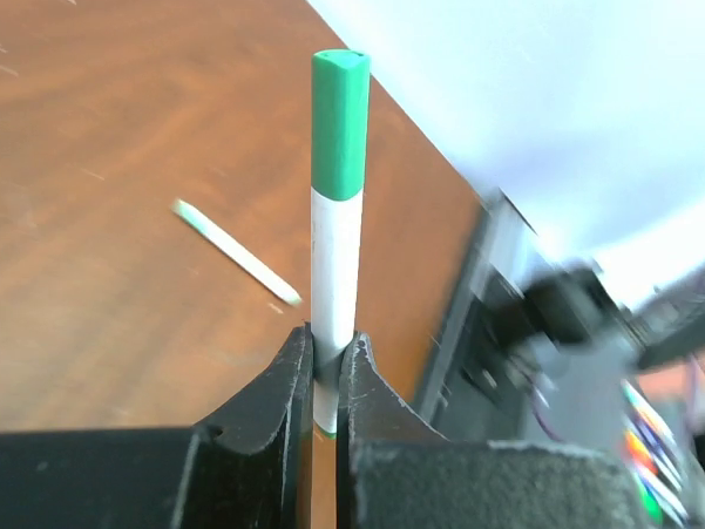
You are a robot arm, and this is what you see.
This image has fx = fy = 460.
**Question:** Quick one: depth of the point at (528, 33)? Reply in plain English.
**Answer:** The distance between the lens and the point at (528, 33) is 634 mm.

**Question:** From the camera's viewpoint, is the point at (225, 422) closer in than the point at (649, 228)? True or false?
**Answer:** true

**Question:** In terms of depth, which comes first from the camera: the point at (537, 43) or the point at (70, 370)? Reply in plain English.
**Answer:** When the point at (537, 43) and the point at (70, 370) are compared by distance to the camera, the closer is the point at (70, 370).

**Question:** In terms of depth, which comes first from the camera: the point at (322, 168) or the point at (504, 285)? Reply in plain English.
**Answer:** In the depth comparison of the point at (322, 168) and the point at (504, 285), the closer one is the point at (322, 168).

